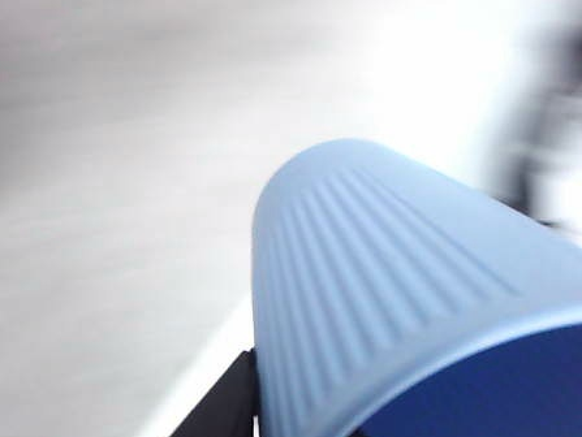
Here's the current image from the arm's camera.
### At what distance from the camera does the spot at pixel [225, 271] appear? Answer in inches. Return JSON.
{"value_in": 14.1}

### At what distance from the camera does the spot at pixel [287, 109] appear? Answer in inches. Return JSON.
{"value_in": 16.6}

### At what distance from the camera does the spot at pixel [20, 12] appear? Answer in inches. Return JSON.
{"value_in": 9.7}

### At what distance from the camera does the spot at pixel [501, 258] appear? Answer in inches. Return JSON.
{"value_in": 3.6}

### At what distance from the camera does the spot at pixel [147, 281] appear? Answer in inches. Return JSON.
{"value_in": 12.0}

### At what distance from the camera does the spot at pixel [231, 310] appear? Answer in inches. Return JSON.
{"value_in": 14.2}

